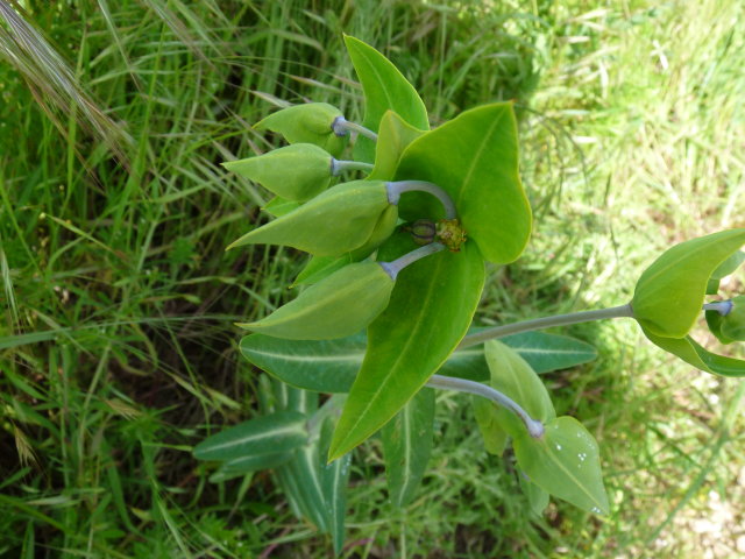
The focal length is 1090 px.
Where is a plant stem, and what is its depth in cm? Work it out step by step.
Position in the image: (546, 323)
Opposite edges: (458, 346), (630, 306)
Span in the image = √((630 - 458)² + (346 - 306)²) = 177 px
True span ≈ 5.0 cm
Depth = focal length · true span / span in the image = 1090 · 5.0 / 177 = 30.8 cm
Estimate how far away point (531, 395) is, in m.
0.334
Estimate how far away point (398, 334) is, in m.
0.279
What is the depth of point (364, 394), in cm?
27.1
